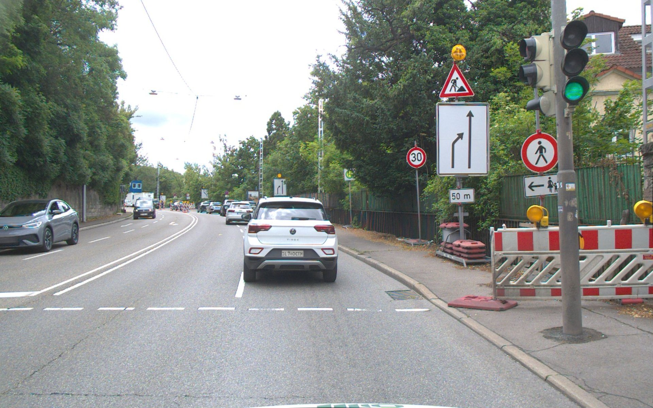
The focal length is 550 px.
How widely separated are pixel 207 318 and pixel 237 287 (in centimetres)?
249

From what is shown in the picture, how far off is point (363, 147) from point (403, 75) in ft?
8.42

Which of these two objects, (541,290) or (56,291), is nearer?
(541,290)

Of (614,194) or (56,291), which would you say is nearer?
(614,194)

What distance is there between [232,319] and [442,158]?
7193 millimetres

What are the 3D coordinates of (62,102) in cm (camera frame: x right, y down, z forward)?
(-1444, -502, 2943)

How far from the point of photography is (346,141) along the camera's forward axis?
791 inches

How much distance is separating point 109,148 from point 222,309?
3728cm

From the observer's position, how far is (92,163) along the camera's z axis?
3451 centimetres

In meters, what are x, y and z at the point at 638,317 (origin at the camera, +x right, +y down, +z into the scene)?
(3.58, 1.30, 6.40)

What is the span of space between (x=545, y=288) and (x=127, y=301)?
19.7ft

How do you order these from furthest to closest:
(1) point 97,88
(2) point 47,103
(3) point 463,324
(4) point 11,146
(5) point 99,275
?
(1) point 97,88 → (2) point 47,103 → (4) point 11,146 → (5) point 99,275 → (3) point 463,324

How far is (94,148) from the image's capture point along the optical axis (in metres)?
37.4

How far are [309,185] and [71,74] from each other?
21092 millimetres

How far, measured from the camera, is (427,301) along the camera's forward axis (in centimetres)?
851

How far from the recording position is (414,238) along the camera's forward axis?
1903 cm

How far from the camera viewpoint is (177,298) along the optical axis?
847 centimetres

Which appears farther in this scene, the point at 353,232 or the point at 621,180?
the point at 353,232

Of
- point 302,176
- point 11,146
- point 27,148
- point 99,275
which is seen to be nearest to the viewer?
point 99,275

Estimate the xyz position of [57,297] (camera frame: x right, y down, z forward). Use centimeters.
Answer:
(-421, 142, 843)

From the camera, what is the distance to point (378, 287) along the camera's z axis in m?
9.82

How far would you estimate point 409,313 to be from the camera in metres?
7.50

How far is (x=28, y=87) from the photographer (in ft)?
80.1
